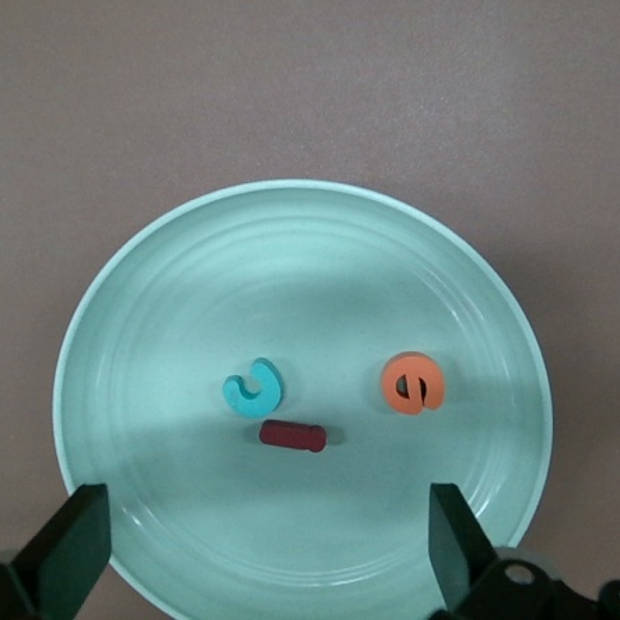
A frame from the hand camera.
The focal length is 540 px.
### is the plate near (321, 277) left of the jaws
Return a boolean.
false

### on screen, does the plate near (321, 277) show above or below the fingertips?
above

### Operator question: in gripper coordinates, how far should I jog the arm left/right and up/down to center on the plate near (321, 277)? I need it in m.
right: 0.017 m and up: 0.062 m

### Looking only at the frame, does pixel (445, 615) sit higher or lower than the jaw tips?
lower

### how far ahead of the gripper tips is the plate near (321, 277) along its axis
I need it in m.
0.067 m

